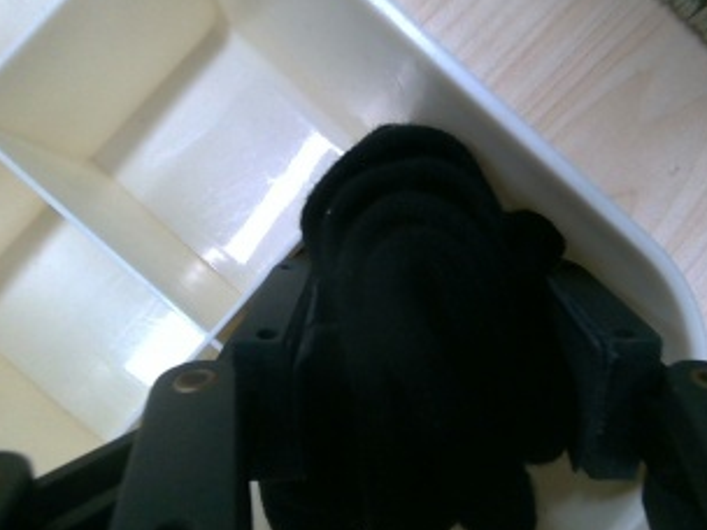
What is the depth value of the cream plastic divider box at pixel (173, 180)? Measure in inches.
5.6 inches
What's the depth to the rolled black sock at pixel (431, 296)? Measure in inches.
2.6 inches
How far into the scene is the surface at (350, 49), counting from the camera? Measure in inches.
3.5 inches
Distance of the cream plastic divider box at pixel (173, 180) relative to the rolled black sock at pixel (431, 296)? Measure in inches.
4.0 inches
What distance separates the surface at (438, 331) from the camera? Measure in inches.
2.7 inches
